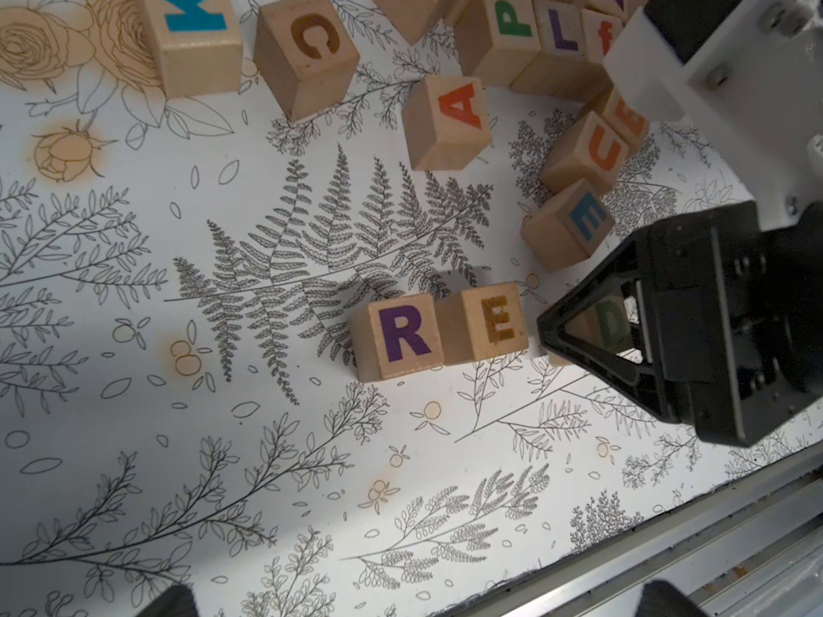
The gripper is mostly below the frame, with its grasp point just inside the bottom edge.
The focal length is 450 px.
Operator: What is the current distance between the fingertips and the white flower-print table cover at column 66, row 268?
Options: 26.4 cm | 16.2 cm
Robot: 16.2 cm
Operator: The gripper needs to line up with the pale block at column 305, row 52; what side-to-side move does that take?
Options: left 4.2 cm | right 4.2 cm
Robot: left 4.2 cm
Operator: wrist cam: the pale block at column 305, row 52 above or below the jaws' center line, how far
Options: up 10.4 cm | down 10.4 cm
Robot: up 10.4 cm
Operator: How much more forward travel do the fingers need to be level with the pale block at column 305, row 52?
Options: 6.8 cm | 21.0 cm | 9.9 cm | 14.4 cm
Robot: 14.4 cm
